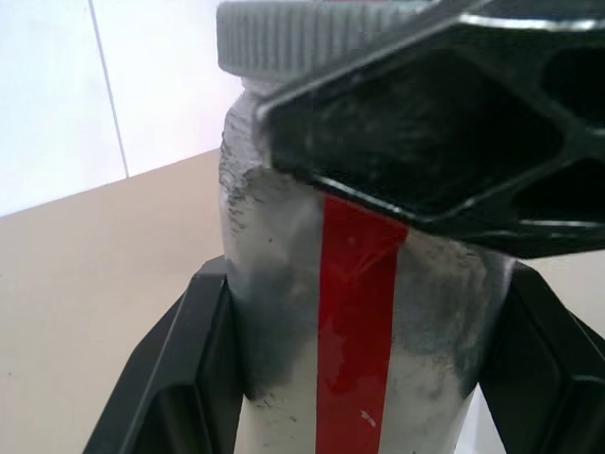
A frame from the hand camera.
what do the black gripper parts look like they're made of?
They look like molded black plastic.
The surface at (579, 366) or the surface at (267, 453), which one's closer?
The surface at (579, 366)
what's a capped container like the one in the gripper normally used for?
holding or storing contents
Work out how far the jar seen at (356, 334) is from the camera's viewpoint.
6.3 centimetres
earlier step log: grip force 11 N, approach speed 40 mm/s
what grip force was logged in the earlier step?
The logged grip force was 11 N.
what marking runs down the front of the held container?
a vertical red stripe
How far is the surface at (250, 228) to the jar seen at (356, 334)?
2.2 centimetres
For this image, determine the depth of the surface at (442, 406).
7.3 centimetres
